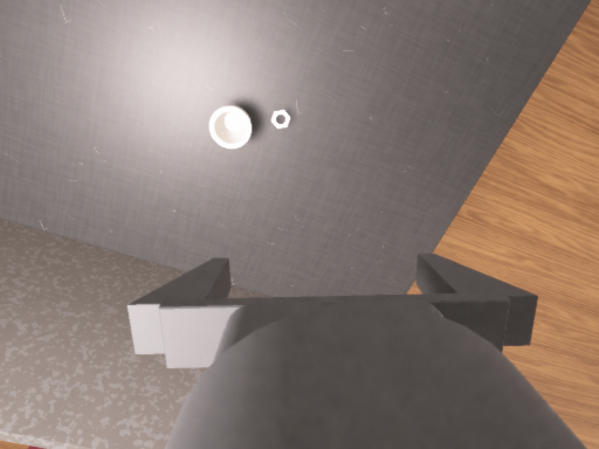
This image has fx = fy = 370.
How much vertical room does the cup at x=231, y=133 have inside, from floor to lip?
3 cm

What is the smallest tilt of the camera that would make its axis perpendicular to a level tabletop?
27°

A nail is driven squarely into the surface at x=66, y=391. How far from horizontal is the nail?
0°

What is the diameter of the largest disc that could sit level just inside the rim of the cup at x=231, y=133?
4 cm

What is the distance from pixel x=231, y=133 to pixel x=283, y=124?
6 cm

